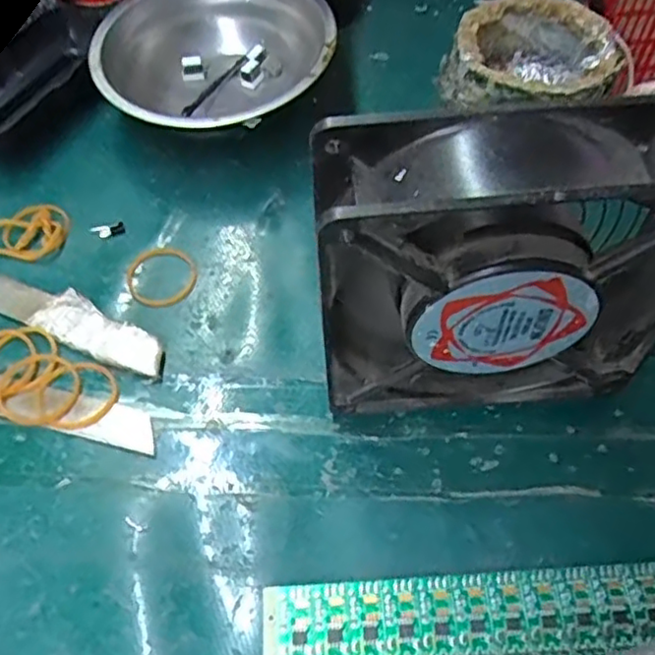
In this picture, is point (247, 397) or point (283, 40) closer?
point (247, 397)

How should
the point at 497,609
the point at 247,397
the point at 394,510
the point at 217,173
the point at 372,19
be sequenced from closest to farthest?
the point at 497,609
the point at 394,510
the point at 247,397
the point at 217,173
the point at 372,19

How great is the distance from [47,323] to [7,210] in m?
0.080

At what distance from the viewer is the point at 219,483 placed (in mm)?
251

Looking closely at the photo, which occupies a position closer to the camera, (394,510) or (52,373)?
(394,510)

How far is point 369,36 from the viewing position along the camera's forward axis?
39.5cm

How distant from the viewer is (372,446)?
0.846 feet

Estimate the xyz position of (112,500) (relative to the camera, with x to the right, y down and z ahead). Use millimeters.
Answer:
(-82, 66, 247)

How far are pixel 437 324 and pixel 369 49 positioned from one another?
245 millimetres

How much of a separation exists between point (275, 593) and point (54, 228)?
205mm

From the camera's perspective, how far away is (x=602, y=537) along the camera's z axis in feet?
0.776

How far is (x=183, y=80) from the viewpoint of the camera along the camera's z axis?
375 mm

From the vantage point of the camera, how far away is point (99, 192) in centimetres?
33.5

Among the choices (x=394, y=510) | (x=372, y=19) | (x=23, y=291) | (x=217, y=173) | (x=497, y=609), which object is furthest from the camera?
(x=372, y=19)

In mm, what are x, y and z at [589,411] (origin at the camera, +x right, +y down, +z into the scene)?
(107, 34, 264)

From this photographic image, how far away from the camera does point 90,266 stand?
31.0cm

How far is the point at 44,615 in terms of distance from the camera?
228 millimetres

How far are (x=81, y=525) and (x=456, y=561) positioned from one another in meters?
0.139

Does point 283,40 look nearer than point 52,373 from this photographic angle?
No

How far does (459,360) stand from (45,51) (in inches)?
12.24

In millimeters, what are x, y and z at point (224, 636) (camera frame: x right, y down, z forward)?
(-35, 106, 222)

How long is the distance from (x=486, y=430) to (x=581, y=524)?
4.8 centimetres

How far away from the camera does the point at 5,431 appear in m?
0.264
